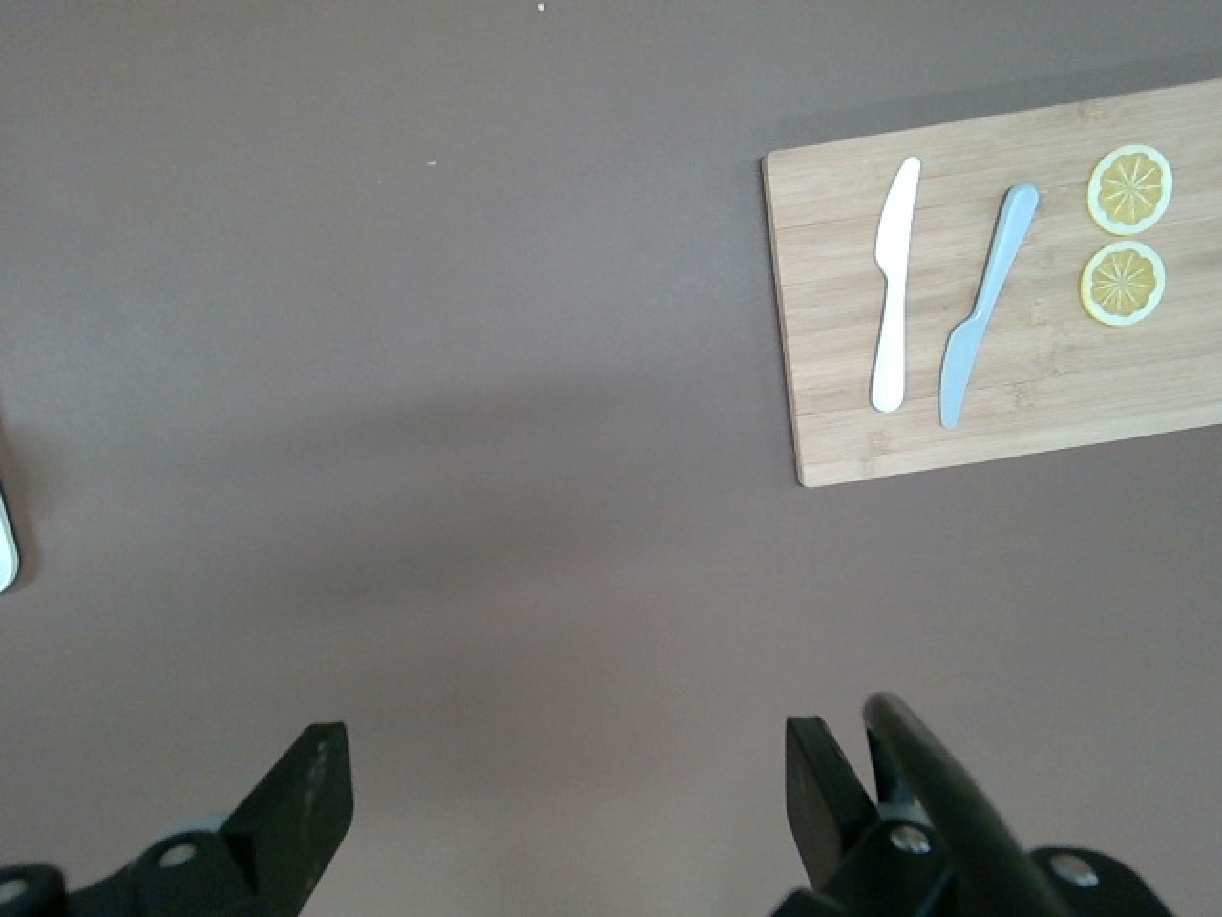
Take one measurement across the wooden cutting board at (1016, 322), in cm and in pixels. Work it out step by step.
Physical size ≈ 23.8 cm
Edge pixels: (985, 119), (1037, 452)
Size in the image = √((1037 − 985)² + (452 − 119)²) = 337 px
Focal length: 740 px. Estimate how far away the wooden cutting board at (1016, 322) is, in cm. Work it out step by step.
Distance from the camera = focal length × physical size / size in the image = 740 × 23.8 / 337 = 52.3 cm
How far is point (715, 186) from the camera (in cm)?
51.5
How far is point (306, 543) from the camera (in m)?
0.56
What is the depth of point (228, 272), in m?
0.52
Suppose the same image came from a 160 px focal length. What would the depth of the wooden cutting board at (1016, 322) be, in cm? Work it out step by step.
Distance from the camera = focal length × physical size / size in the image = 160 × 23.8 / 337 = 11.3 cm
